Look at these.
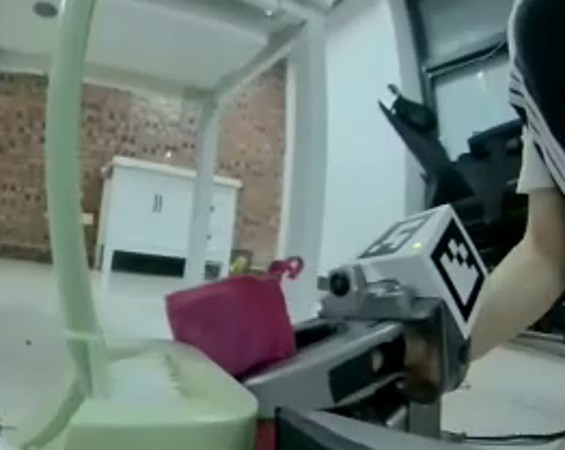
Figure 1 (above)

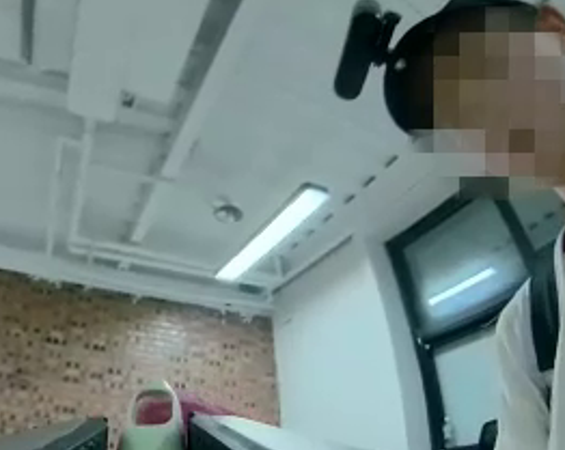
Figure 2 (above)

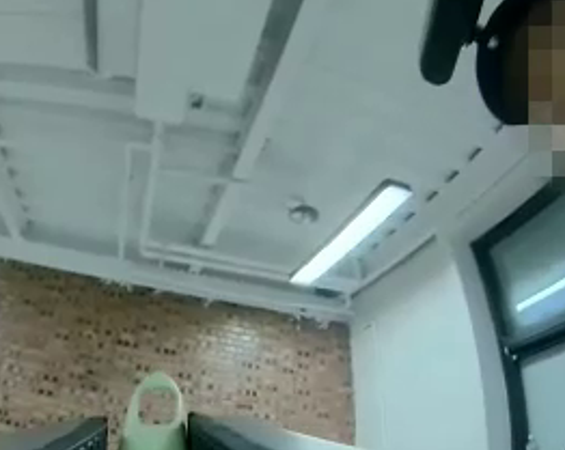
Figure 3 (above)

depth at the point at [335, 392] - 297.8 centimeters.
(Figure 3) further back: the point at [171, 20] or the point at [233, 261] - The point at [233, 261].
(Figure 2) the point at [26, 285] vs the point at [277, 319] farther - The point at [277, 319].
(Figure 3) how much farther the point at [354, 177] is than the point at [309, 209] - 35.3 centimeters.
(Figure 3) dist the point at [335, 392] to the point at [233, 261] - 156.7 centimeters.
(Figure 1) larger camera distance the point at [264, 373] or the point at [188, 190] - The point at [188, 190].
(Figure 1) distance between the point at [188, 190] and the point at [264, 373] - 230.8 centimeters.
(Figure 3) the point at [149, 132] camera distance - 196.5 centimeters.
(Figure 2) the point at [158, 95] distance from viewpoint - 140.5 centimeters.
